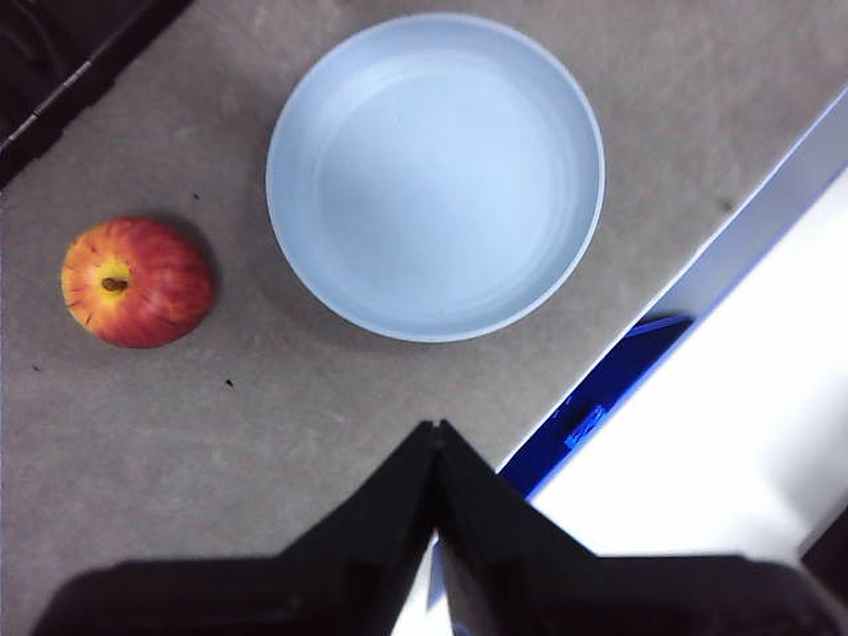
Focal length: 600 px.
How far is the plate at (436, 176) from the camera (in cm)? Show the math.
Actual size ≈ 19.8 cm
Opposite edges: (265, 178), (604, 178)
Size in pixels = 604 - 265 = 339 px
Distance from the camera = focal length * actual size / size in pixels = 600 * 19.8 / 339 = 35.0 cm
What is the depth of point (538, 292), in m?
0.342
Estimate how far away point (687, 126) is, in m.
0.369
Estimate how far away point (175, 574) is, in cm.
5.6
